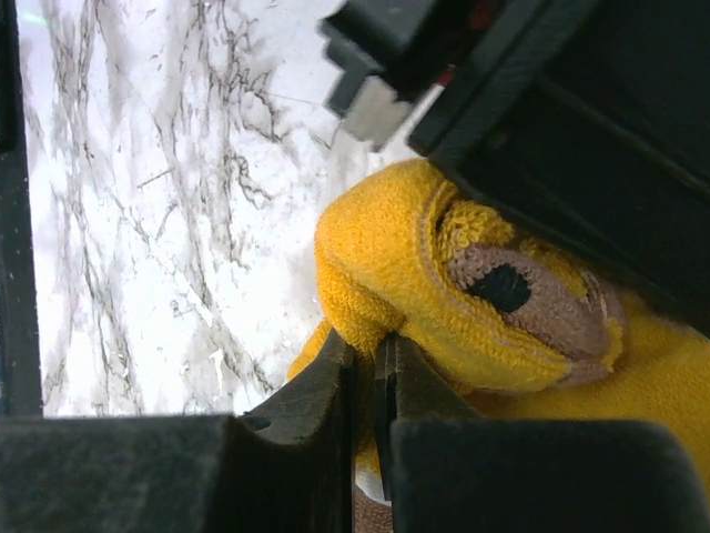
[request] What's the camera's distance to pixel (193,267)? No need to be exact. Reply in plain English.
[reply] Pixel (193,267) has a depth from the camera of 23 centimeters.
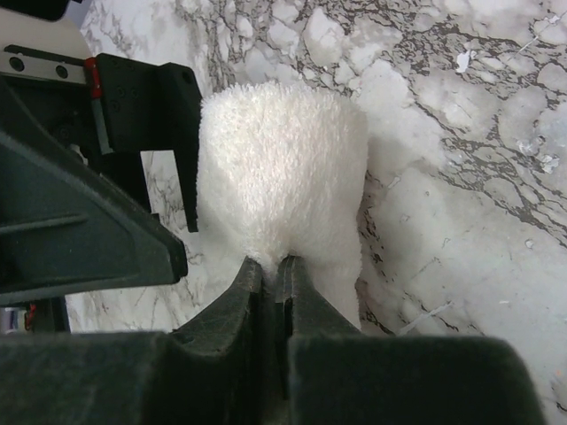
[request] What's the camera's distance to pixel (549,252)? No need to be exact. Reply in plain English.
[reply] Pixel (549,252) has a depth from the camera of 13 centimeters.
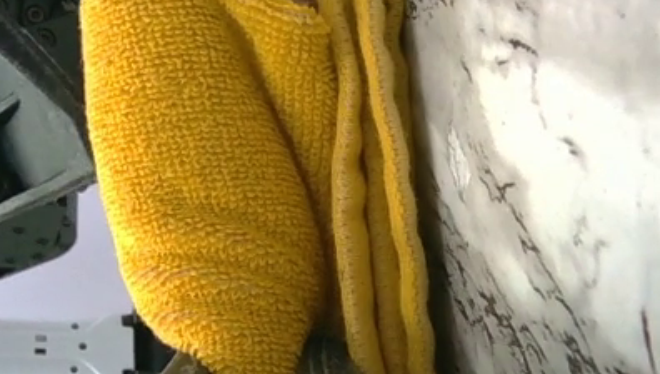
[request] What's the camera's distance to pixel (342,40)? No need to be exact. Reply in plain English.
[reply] Pixel (342,40) has a depth from the camera of 13 centimeters.
